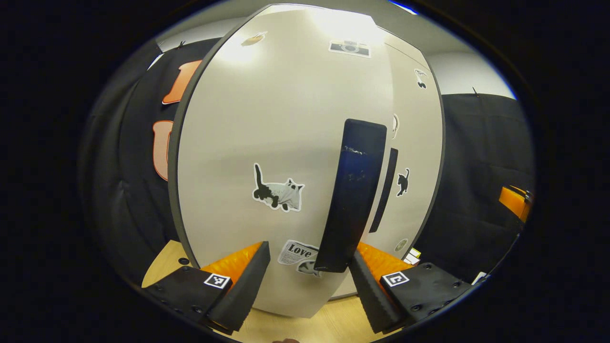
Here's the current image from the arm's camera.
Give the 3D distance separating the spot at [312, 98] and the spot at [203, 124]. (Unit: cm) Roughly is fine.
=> roughly 11 centimetres
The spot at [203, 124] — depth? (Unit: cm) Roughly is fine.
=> roughly 12 centimetres
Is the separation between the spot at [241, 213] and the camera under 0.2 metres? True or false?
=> true
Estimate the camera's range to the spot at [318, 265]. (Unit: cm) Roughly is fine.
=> roughly 12 centimetres
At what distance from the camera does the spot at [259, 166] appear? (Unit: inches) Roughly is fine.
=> roughly 5 inches
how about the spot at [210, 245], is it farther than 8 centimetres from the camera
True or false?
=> true
